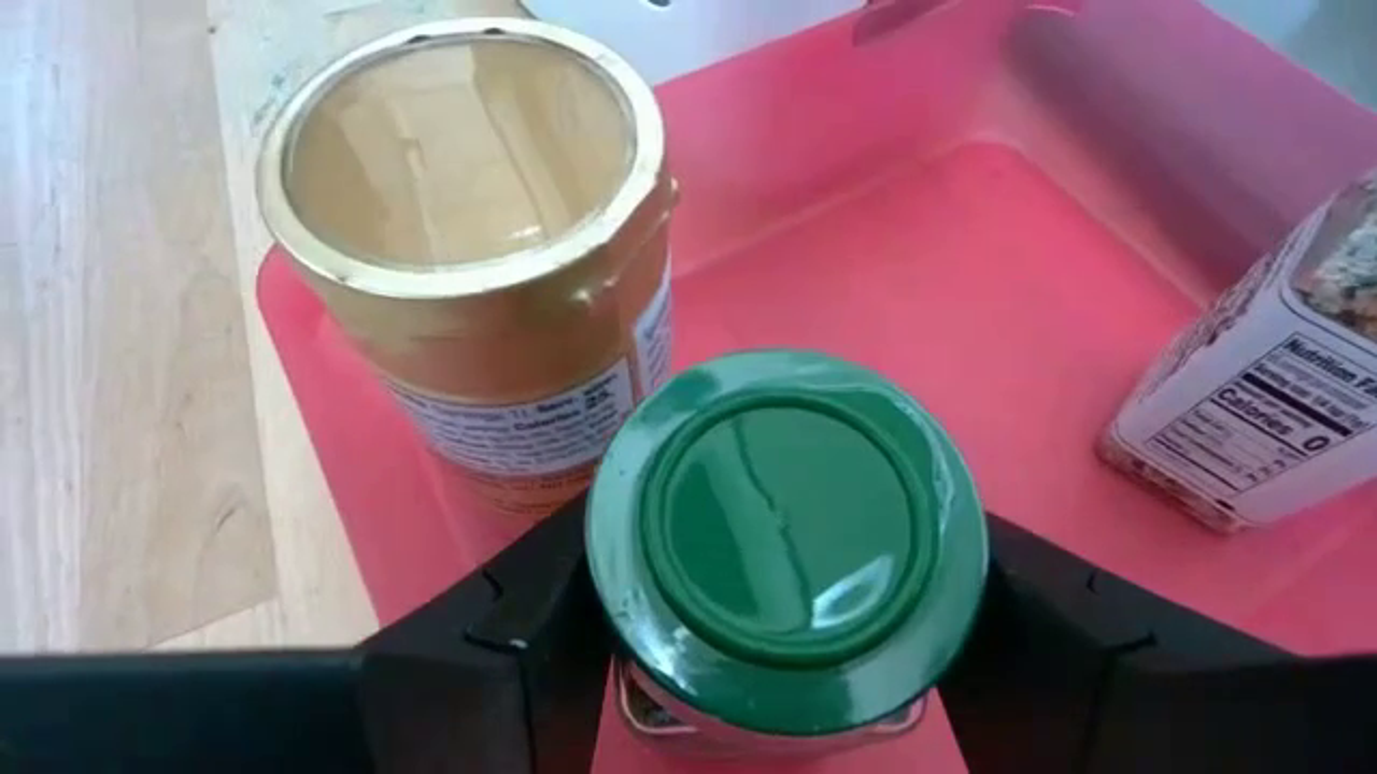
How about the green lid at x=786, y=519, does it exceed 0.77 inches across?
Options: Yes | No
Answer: Yes
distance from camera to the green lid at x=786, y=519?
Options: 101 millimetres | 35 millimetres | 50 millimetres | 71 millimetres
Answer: 71 millimetres
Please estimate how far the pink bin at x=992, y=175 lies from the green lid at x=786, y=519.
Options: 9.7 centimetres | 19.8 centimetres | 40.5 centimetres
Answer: 19.8 centimetres
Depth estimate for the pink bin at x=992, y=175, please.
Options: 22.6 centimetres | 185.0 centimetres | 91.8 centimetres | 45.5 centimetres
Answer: 22.6 centimetres
